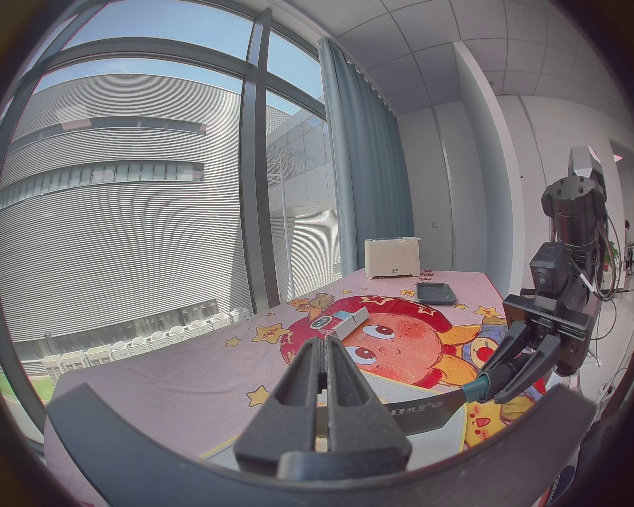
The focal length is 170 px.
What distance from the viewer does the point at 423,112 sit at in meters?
2.161

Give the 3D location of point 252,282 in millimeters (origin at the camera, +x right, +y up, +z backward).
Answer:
(-345, -162, -860)

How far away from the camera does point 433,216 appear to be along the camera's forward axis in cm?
250.6

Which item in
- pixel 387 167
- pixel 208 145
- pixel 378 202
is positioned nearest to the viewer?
pixel 208 145

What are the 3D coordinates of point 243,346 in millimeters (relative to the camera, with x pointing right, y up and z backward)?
(-149, -188, -298)

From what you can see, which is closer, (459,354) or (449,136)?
(459,354)

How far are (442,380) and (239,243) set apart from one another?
0.929m

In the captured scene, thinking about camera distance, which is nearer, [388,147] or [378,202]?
[378,202]

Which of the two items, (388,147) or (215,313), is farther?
(388,147)

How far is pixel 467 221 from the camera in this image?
2.168 meters

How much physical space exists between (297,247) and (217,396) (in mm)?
995

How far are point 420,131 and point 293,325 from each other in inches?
135.74

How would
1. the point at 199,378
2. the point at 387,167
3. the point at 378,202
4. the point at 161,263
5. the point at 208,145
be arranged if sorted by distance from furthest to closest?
the point at 387,167
the point at 378,202
the point at 208,145
the point at 161,263
the point at 199,378

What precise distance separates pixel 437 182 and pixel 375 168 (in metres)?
1.681

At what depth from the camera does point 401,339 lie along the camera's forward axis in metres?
0.279

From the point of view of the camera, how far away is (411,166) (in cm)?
255.2

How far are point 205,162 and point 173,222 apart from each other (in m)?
0.330

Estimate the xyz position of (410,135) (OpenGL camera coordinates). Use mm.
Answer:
(1604, 2020, -2415)

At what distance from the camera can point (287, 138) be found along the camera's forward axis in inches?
41.41

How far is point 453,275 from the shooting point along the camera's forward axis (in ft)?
1.978

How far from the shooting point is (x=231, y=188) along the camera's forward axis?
31.80 inches

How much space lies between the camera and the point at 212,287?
2.476 feet

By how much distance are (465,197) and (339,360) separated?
3218mm
